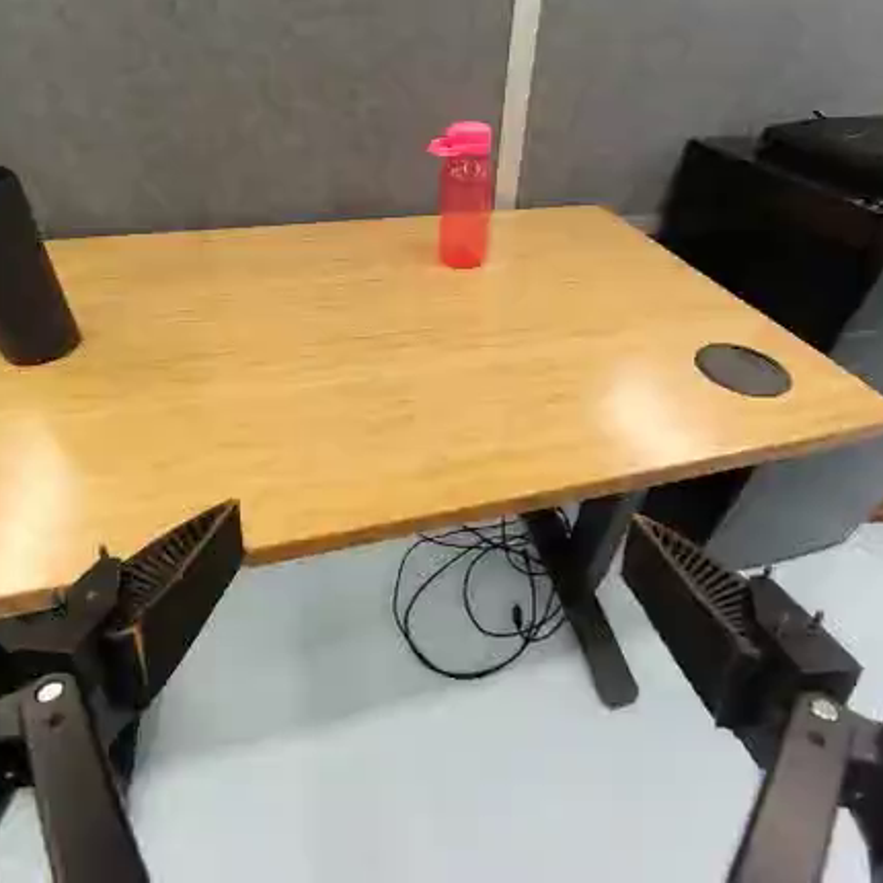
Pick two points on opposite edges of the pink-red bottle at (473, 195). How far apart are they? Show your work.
Actual size ≈ 6.8 cm
Opposite edges: (440, 195), (491, 195)
Apparent size = 491 - 440 = 51 px
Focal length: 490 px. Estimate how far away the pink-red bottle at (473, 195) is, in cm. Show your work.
Distance = focal length * actual size / apparent size = 490 * 6.8 / 51 = 65.3 cm
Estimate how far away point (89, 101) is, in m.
0.663
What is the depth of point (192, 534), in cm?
15.3
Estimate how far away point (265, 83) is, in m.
0.704
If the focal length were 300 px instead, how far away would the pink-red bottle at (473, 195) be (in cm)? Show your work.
Distance = focal length * actual size / apparent size = 300 * 6.8 / 51 = 40.0 cm
